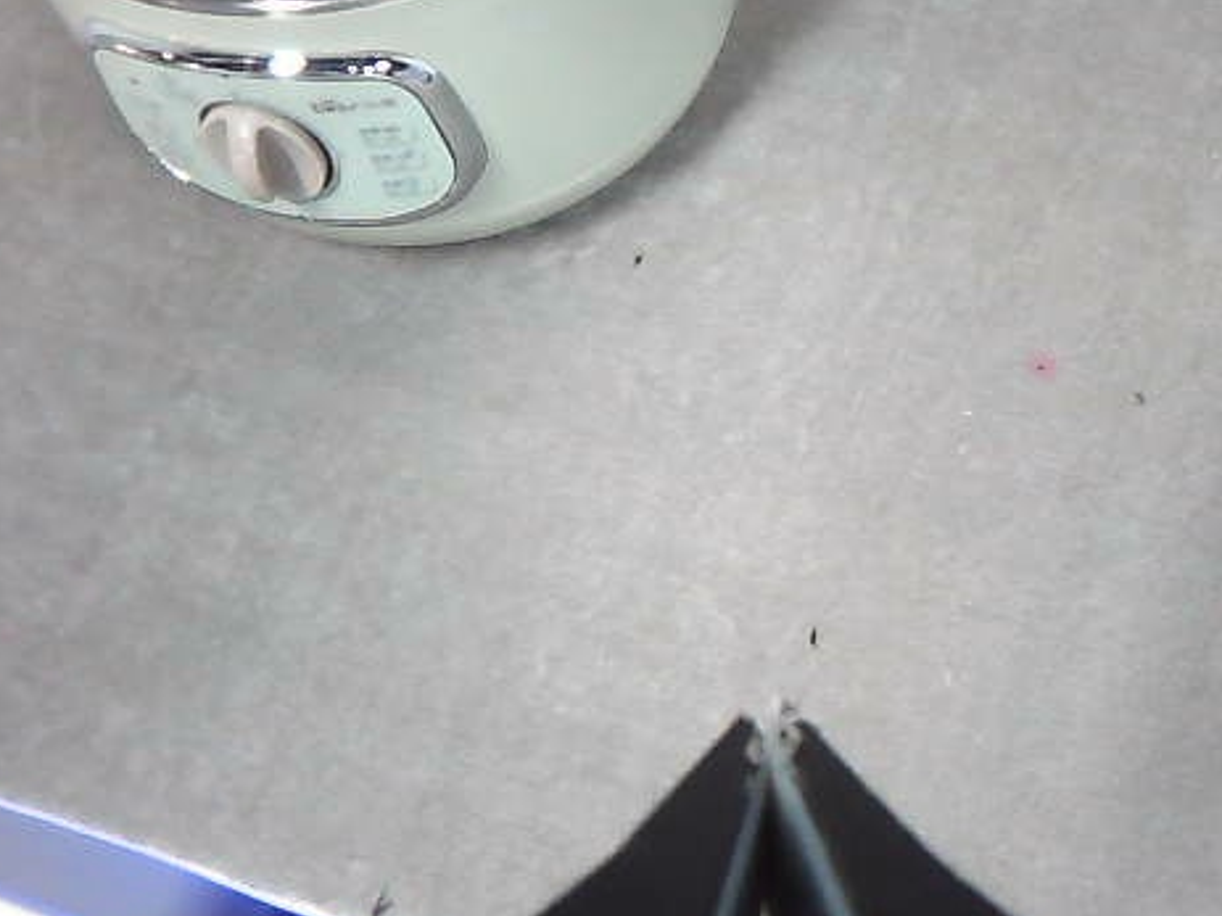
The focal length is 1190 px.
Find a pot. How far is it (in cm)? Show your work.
Position in the image: (552, 72)
Opposite edges: (93, 65), (713, 65)
Span in the image = 713 − 93 = 620 px
Physical span ≈ 20.6 cm
Distance = focal length × physical span / span in the image = 1190 × 20.6 / 620 = 39.5 cm
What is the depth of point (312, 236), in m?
0.47
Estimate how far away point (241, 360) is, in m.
0.45
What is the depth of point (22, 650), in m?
0.41
